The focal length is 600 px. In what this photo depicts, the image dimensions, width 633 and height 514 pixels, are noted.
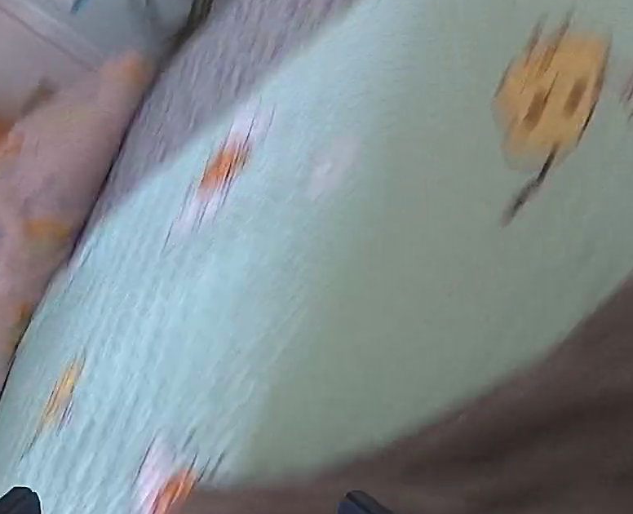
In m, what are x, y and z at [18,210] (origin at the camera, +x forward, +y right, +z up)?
(1.065, -0.566, 0.104)

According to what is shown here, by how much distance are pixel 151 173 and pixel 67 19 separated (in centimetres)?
184.3

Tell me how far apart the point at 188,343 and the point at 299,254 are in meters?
0.124

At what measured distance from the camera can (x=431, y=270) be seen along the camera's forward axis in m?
0.309

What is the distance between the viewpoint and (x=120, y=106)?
4.493 ft

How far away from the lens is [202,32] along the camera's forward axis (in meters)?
1.473

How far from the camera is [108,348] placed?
60.9 cm

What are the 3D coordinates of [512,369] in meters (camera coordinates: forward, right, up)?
(0.233, 0.080, -0.042)

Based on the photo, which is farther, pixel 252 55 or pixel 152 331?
pixel 252 55

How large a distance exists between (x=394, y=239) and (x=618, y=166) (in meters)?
0.141

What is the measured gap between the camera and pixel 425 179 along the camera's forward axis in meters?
0.361

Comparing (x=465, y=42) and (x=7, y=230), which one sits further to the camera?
(x=7, y=230)

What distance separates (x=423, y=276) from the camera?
0.311m

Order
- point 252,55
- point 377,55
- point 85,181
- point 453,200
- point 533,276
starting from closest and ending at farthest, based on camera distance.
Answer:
point 533,276 < point 453,200 < point 377,55 < point 252,55 < point 85,181

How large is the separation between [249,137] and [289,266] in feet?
0.907

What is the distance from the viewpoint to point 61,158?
1.186 m

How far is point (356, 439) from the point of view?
0.899 feet
